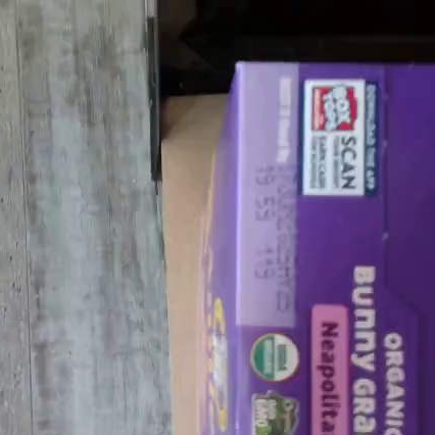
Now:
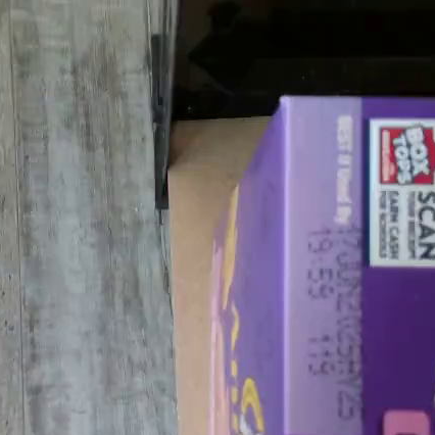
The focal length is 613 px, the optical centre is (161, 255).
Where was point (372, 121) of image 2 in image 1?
[306, 81]
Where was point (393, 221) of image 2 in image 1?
[322, 159]
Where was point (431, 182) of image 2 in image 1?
[352, 129]
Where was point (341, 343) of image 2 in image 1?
[280, 254]
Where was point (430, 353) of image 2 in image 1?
[349, 261]
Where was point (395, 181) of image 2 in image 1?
[324, 128]
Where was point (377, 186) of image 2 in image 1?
[309, 132]
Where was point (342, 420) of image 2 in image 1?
[280, 312]
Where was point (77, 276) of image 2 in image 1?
[79, 242]
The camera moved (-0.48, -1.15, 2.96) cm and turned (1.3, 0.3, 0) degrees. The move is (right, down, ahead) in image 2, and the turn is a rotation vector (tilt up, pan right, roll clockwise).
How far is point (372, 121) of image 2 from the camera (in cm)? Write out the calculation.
Same point in image 1: (306, 81)
Lens distortion: small
With the camera's turn undone = (306, 81) rotated by (-1.3, -0.3, 0) degrees = (302, 96)
Disparity in x = 302 - 372 = -70 px
Pixels from centre = 302 - 161 = 141 px
Depth = (focal length × move right - pixels from centre × move ahead) / disparity = (613 × (-0.48) - 141 × 2.96) / (-70) = (-294.24 - 417.36) / (-70) = -711.6 / (-70) = 10.2 cm
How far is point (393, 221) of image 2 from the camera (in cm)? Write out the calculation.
Same point in image 1: (322, 159)
Lens distortion: small
With the camera's turn undone = (322, 159) rotated by (-1.3, -0.3, 0) degrees = (318, 173)
Disparity in x = 318 - 393 = -75 px
Pixels from centre = 318 - 161 = 157 px
Depth = (focal length × move right - pixels from centre × move ahead) / disparity = (613 × (-0.48) - 157 × 2.96) / (-75) = (-294.24 - 464.72) / (-75) = -758.96 / (-75) = 10.1 cm
